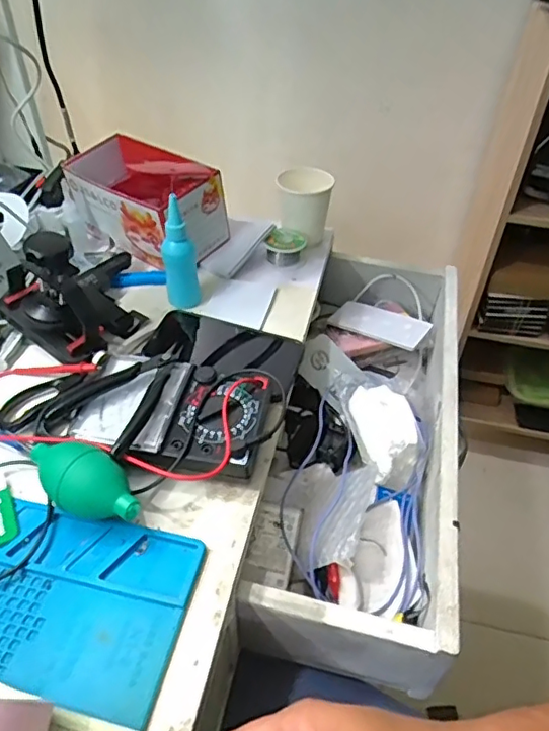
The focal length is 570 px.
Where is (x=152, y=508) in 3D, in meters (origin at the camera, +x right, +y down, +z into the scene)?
(-0.095, 0.111, 0.439)

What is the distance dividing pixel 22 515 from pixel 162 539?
108mm

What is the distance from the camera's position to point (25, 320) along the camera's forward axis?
1.755 ft

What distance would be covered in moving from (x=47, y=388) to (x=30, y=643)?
23.3cm

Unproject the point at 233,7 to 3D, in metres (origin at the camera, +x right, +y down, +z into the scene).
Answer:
(-0.097, -0.846, 1.335)

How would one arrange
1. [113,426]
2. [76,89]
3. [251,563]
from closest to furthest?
[113,426] < [251,563] < [76,89]

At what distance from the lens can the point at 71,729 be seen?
1.042 feet

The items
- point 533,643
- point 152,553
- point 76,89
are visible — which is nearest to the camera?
point 152,553

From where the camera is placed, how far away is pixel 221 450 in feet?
1.435

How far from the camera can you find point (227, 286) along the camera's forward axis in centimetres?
65.4

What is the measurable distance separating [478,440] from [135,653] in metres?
1.180

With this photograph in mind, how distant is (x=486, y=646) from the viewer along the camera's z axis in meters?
1.073

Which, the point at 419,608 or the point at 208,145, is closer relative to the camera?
the point at 419,608

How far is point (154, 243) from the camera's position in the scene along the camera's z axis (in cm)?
64.8

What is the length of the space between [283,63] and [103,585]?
4.753ft

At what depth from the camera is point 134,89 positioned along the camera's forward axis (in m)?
1.494

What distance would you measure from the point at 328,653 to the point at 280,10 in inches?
55.17

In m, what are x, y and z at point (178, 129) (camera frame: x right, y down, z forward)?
(-0.267, -0.660, 1.578)

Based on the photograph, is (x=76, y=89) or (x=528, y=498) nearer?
(x=528, y=498)

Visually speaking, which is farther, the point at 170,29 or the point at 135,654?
the point at 170,29

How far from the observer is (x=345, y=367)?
0.665 meters

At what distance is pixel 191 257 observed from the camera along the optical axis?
1.943 feet

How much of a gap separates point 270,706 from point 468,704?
0.734 metres
